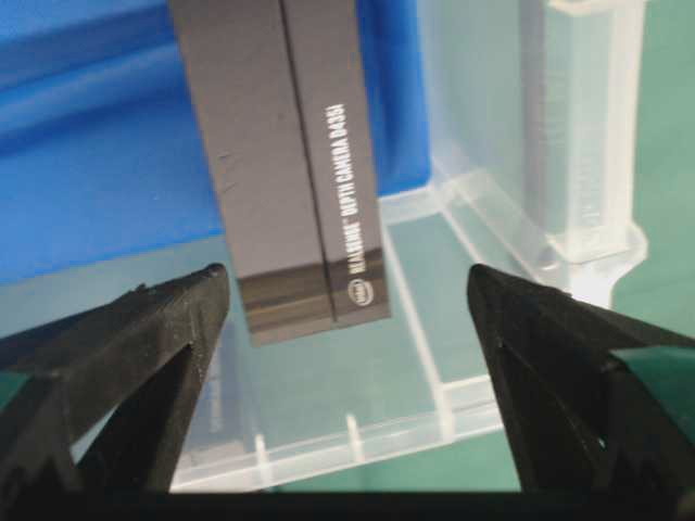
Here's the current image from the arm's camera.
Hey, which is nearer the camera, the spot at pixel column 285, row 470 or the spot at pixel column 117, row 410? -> the spot at pixel column 117, row 410
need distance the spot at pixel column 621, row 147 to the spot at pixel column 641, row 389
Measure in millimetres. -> 121 millimeters
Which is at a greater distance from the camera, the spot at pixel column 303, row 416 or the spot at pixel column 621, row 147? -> the spot at pixel column 303, row 416
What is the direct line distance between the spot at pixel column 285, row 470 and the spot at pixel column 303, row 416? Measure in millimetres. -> 20 millimeters
